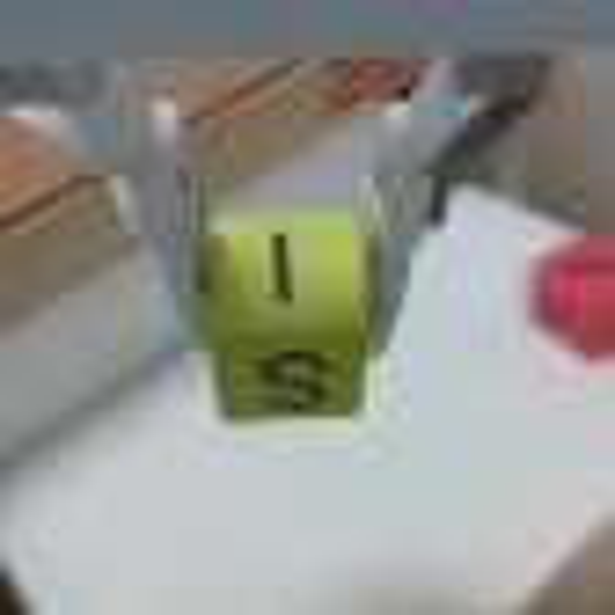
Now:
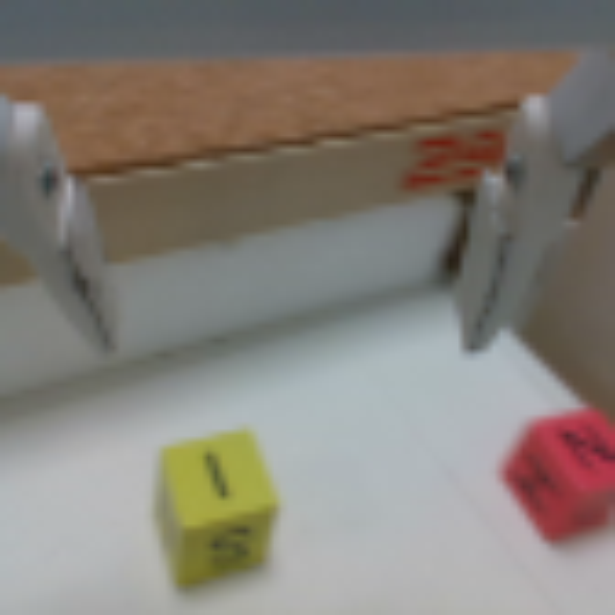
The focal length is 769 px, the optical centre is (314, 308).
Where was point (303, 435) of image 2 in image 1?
hidden
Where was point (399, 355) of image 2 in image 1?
hidden
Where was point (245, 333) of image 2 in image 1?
hidden
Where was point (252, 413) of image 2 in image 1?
hidden
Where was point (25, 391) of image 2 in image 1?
[93, 391]
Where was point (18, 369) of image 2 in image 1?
[79, 374]
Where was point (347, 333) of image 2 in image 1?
hidden
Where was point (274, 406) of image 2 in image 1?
hidden
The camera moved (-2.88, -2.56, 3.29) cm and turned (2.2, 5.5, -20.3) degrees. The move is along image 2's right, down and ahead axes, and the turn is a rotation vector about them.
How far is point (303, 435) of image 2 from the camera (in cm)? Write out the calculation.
Match in image 1: hidden, so can't triangulate
Depth by eye ≈ 32.7 cm
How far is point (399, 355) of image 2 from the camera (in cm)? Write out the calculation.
Match in image 1: hidden, so can't triangulate
Depth by eye ≈ 37.3 cm
